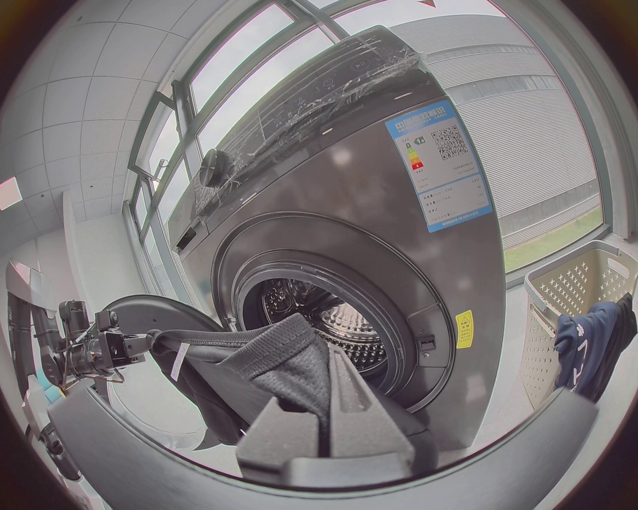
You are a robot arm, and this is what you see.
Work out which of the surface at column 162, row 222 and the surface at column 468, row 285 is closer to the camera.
the surface at column 468, row 285
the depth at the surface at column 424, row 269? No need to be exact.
16 cm
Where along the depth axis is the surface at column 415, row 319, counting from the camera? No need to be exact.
18 cm
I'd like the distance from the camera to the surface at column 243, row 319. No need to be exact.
32 cm
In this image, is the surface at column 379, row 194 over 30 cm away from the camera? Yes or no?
no
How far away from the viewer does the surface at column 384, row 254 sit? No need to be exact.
17 cm
